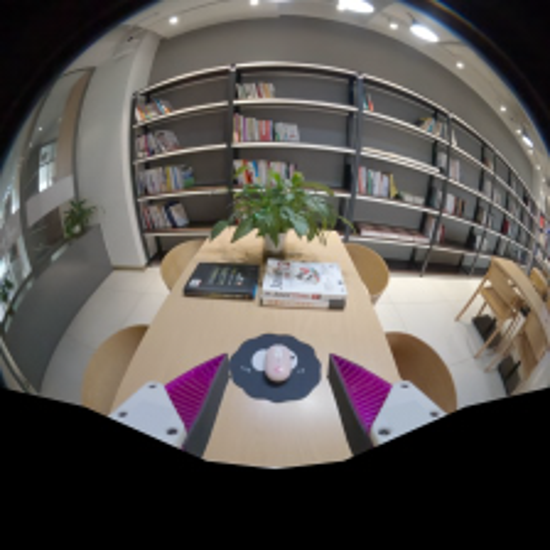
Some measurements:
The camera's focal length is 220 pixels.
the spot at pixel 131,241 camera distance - 2.04 m
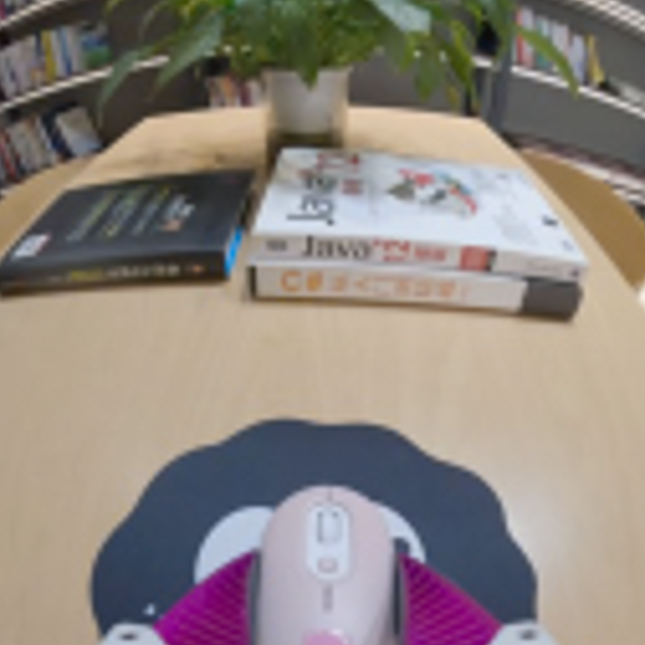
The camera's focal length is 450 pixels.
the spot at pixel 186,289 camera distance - 0.36 m
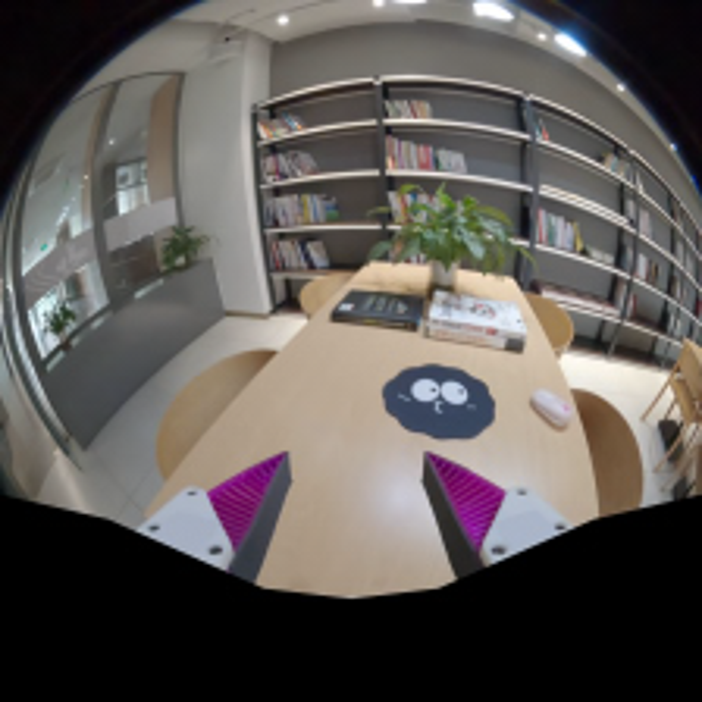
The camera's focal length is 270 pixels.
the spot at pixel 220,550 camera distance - 0.06 m
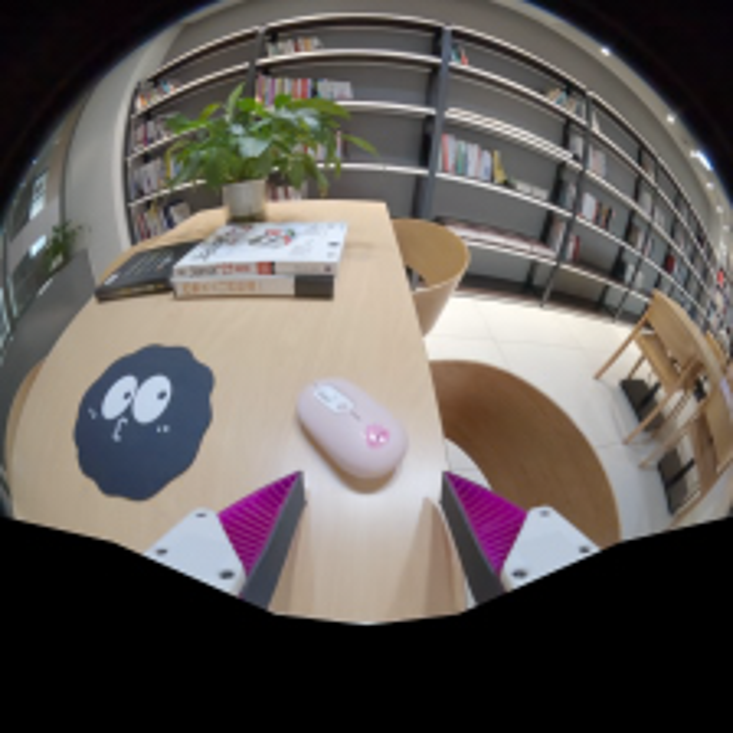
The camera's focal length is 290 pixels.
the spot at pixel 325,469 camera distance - 0.21 m
